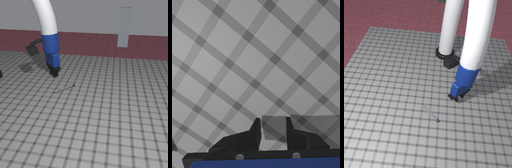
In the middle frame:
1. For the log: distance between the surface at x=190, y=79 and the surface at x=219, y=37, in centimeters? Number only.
5.1
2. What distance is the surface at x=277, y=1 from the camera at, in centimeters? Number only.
9.8
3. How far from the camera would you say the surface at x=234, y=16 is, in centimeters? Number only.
10.9
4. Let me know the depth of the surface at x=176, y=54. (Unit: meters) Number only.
0.130
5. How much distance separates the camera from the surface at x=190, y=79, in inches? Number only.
5.3
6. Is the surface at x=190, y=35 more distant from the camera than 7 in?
nope
